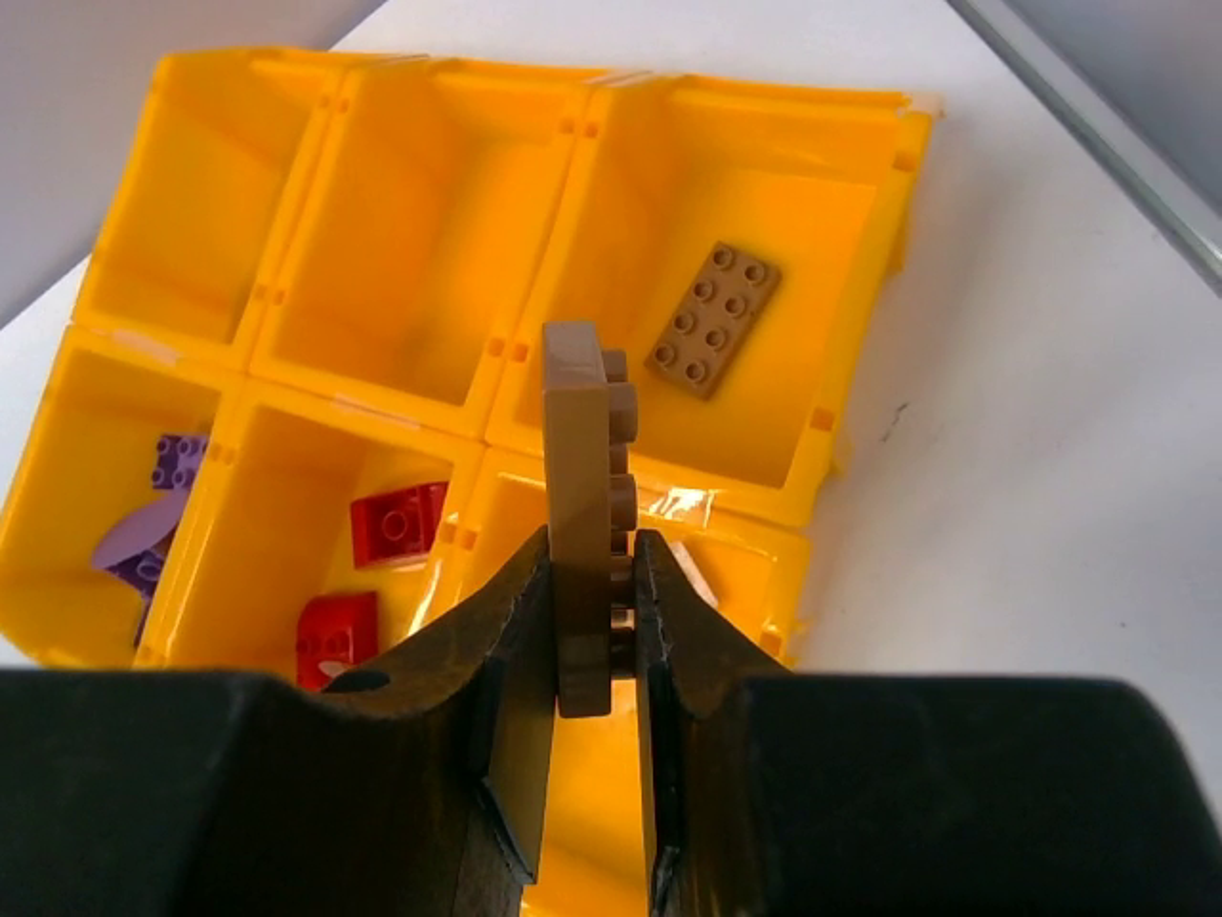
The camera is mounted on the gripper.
How wide is the brown lego at (x=732, y=287) from the gripper's point of view?
Options: 0.032 m | 0.129 m | 0.261 m | 0.064 m
=> 0.032 m
How big is the brown lego at (x=732, y=287) along its longest side?
Options: 0.142 m | 0.216 m | 0.061 m | 0.093 m
=> 0.061 m
